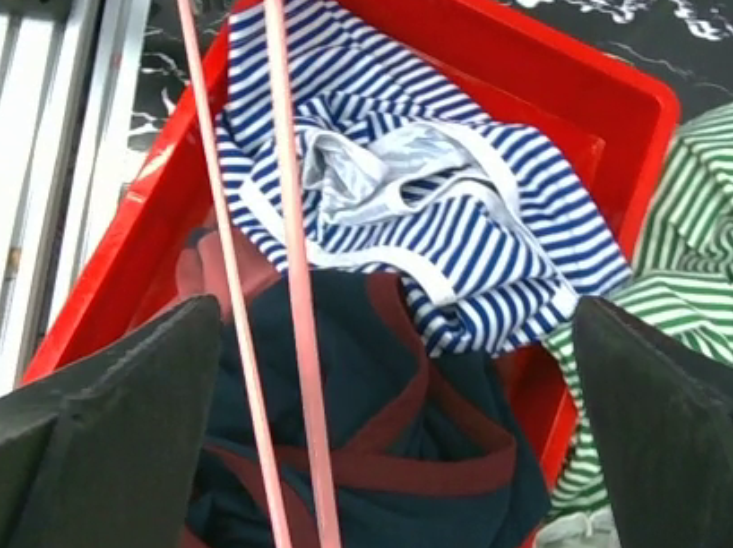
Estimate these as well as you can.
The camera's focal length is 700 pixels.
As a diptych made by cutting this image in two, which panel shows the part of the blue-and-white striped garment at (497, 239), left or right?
Right.
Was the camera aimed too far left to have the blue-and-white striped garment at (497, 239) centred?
Yes.
